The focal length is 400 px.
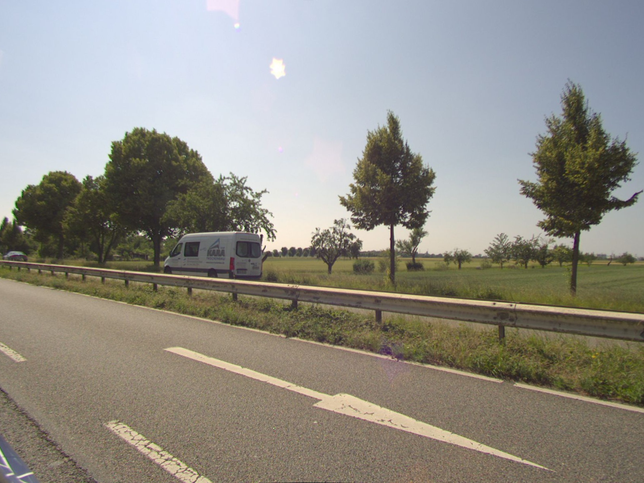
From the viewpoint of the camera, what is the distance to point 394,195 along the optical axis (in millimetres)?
22081

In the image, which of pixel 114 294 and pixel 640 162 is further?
pixel 640 162

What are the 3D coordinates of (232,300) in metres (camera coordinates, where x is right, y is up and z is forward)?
(-2.12, -1.34, 9.40)

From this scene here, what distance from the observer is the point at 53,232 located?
6630 cm

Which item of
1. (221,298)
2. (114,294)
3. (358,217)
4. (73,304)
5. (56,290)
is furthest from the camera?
(358,217)

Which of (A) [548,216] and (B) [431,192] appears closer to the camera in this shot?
(A) [548,216]

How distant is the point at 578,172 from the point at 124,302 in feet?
58.0

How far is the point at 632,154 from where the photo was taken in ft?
56.4

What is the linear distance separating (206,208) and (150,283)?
61.1 feet

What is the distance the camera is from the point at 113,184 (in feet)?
123

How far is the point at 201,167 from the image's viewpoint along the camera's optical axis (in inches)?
1616

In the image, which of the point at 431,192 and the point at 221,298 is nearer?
the point at 221,298

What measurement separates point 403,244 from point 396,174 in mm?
36429

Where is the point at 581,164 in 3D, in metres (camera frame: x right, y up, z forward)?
(10.45, 3.03, 16.52)

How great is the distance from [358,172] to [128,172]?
24.8 meters

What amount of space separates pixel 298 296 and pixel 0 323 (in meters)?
5.98

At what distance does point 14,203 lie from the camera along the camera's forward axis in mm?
63748

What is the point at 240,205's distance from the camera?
32123 mm

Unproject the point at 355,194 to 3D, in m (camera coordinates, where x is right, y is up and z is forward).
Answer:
(2.12, 2.92, 25.58)

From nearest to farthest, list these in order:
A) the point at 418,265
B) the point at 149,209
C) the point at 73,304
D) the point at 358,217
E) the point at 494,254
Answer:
the point at 73,304
the point at 358,217
the point at 149,209
the point at 418,265
the point at 494,254

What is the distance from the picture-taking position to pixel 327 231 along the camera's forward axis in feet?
148

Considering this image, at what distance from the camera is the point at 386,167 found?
24.7 m

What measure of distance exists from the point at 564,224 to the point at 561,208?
1.82m
